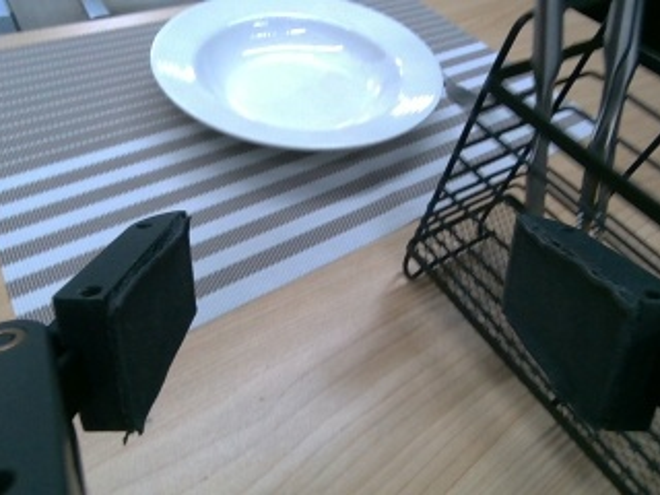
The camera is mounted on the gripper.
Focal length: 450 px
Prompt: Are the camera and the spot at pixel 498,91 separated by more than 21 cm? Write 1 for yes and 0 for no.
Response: 0

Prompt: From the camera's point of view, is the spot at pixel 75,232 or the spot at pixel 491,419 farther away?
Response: The spot at pixel 75,232

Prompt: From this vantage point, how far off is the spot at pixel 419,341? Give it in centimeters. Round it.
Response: Approx. 23 cm

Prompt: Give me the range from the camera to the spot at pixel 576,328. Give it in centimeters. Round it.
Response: Approx. 8 cm

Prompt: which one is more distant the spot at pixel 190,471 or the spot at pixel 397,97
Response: The spot at pixel 397,97

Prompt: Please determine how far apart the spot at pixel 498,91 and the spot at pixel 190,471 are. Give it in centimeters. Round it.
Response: Approx. 19 cm

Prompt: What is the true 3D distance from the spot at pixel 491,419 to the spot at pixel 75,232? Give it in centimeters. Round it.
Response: Approx. 24 cm

